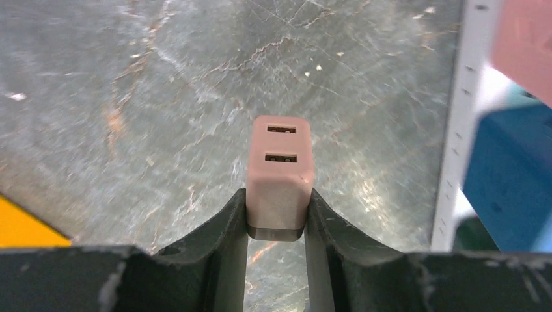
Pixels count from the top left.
Tell me if pixel (x=62, y=102) is nearer to the camera than 14 inches. yes
With pixel (x=47, y=290) as zero, what's the depth of pixel (x=156, y=72)? By about 5.1 inches.
which of pixel (x=417, y=166) and pixel (x=494, y=144) does the camera see from farther away Pixel (x=417, y=166), I'd say.
Give me the depth of pixel (x=535, y=223). Roughly 4.5 inches from the viewpoint.
distance camera pixel (x=81, y=188) 8.8 inches or so.
Could you work out the distance between pixel (x=417, y=166) and pixel (x=494, y=144)? Looks like 2.9 inches.
